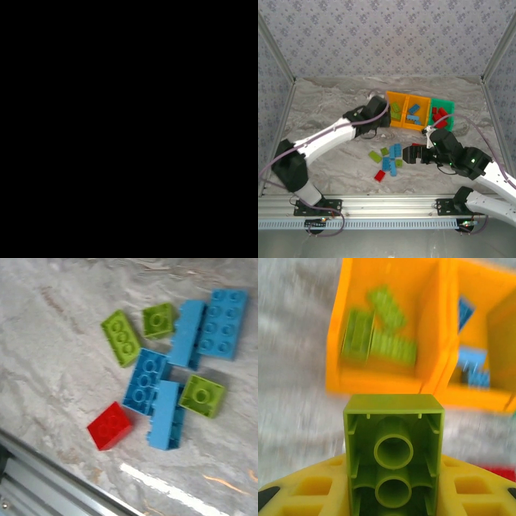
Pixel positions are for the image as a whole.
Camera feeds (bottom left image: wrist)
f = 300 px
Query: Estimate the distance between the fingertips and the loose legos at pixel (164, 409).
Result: approximately 18.6 centimeters
